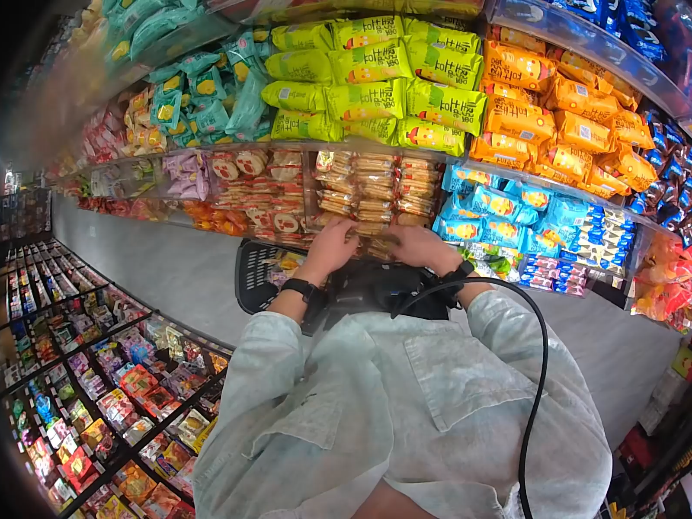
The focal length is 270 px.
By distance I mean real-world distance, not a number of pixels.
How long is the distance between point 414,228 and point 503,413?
0.375 m

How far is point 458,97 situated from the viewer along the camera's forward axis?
0.245m

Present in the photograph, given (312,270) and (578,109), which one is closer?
(578,109)

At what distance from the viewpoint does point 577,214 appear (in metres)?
0.355

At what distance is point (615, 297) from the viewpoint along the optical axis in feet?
1.485

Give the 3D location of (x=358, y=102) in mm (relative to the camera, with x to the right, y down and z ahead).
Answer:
(12, -196, 292)

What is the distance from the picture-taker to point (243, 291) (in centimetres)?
124.8

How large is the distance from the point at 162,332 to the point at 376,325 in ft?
7.343

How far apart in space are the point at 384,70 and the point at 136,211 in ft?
4.639

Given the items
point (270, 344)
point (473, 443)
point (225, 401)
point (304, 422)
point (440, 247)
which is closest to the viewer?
point (473, 443)

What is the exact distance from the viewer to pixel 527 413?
0.607ft

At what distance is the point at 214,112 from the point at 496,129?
1.388ft

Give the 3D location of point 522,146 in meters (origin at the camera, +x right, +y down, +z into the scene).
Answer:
(0.227, -0.151, 0.269)

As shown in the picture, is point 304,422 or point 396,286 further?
point 396,286

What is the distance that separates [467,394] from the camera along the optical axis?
22.1 cm

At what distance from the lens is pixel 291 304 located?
437 mm

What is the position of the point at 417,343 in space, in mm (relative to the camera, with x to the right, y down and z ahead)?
(90, 107, 319)

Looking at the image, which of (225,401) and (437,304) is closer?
(225,401)

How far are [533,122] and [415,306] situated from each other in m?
0.337

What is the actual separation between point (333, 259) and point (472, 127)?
0.332m

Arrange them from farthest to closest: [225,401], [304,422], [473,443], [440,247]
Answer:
1. [440,247]
2. [225,401]
3. [304,422]
4. [473,443]

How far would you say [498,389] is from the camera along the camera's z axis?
213 millimetres

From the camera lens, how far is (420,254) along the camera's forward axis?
46.1 cm
